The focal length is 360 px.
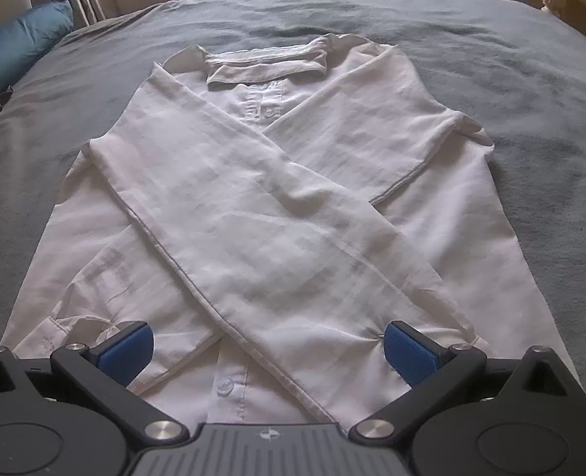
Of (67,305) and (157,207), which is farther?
(157,207)

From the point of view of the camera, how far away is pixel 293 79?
1.348 feet

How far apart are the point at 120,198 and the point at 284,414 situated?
0.231 metres

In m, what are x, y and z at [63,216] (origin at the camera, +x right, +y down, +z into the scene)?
(-0.218, -0.021, 0.297)

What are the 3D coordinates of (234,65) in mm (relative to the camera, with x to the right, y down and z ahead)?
(-75, -227, 435)

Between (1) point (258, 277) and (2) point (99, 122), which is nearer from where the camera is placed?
(1) point (258, 277)

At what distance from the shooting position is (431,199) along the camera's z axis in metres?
0.271

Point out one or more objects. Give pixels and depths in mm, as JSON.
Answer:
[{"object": "white button-up shirt", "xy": [273, 207], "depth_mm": 273}]

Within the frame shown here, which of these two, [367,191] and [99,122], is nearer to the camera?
[367,191]

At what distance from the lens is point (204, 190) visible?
294 mm

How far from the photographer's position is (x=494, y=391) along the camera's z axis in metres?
0.078

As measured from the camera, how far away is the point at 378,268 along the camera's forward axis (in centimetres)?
22.5

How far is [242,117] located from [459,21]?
0.495 meters

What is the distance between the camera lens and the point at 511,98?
36.6 cm

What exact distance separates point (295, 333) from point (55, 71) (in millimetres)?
795

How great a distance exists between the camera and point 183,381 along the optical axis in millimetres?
203

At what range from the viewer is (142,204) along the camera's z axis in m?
0.287

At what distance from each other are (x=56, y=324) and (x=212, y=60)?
1.266 feet
